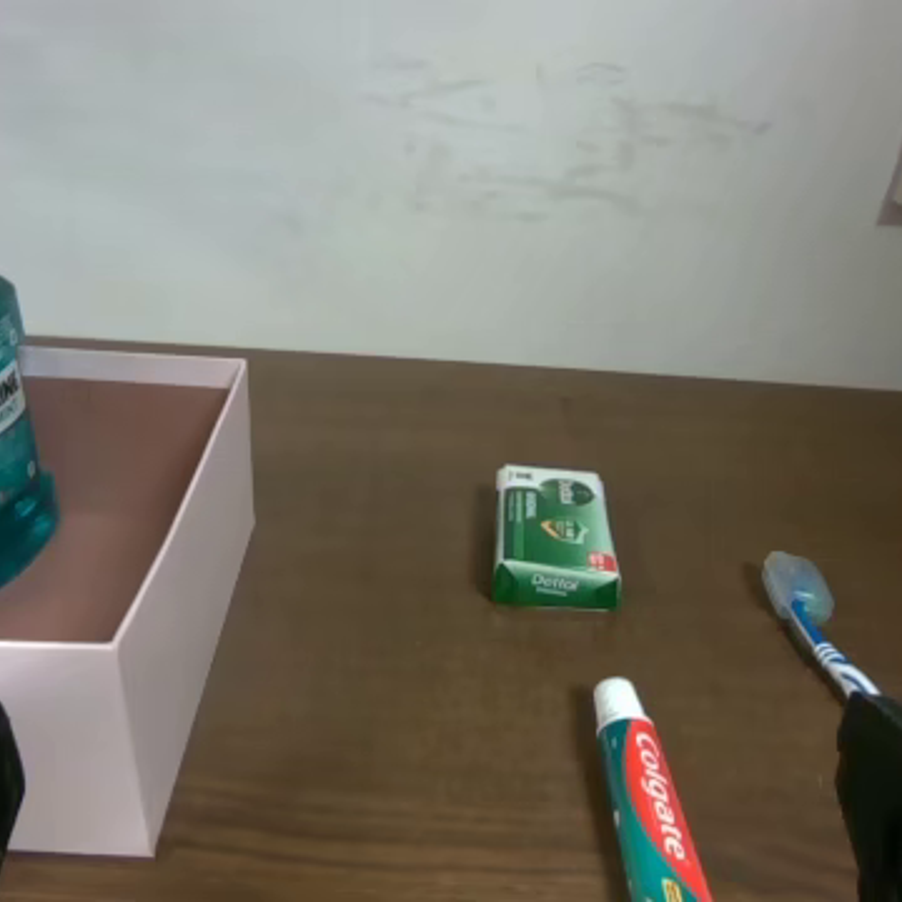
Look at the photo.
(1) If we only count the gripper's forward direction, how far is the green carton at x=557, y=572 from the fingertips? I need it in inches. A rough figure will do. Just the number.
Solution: 9
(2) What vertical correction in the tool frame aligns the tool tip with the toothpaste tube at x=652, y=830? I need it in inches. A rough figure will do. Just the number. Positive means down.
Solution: +6
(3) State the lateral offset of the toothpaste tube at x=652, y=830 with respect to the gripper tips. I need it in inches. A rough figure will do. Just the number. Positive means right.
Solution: +3
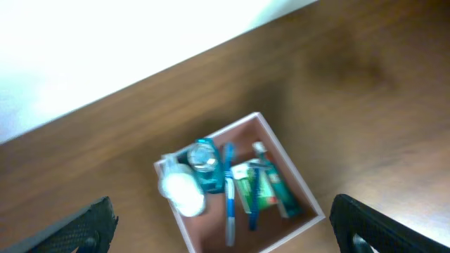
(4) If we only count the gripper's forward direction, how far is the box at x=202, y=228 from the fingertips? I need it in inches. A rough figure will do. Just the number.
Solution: 9
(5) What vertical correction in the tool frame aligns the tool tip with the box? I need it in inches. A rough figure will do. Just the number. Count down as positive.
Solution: +11
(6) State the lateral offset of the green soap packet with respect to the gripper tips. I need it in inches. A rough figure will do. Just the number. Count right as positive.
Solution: +1
